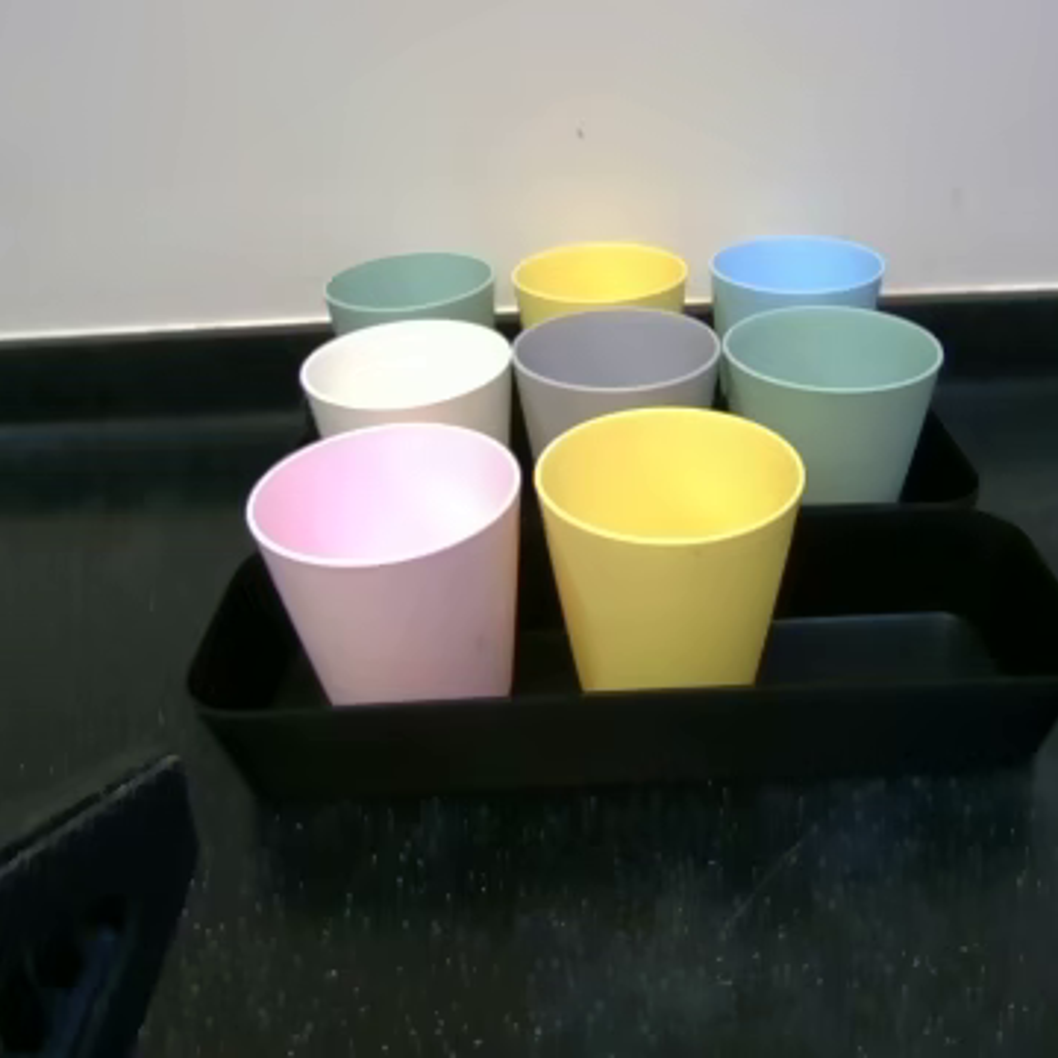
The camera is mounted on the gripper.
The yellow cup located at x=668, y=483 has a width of 6.3 centimetres.
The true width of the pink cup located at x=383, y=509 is 6.5 centimetres.
